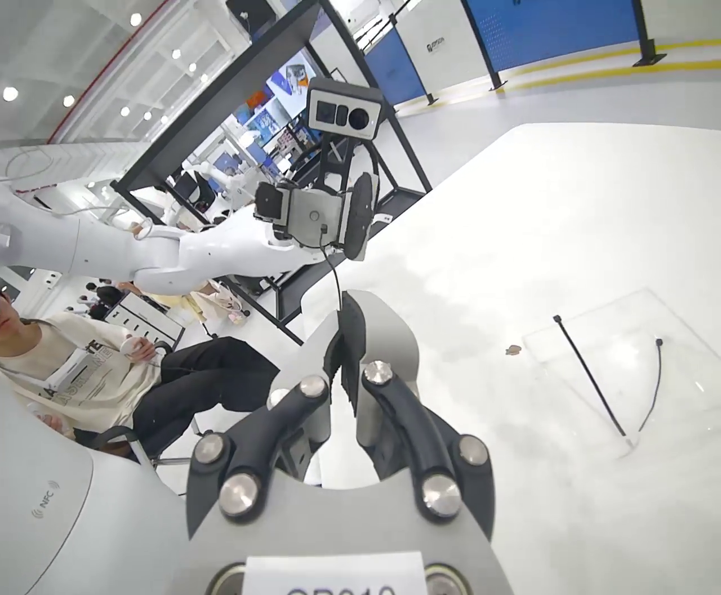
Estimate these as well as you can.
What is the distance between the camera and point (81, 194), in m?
about 3.633 meters
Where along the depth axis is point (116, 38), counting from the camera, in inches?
about 122.6 inches
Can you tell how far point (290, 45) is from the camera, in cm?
about 82.2 centimeters
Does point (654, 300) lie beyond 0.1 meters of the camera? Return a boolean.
true
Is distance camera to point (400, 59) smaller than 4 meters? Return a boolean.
true
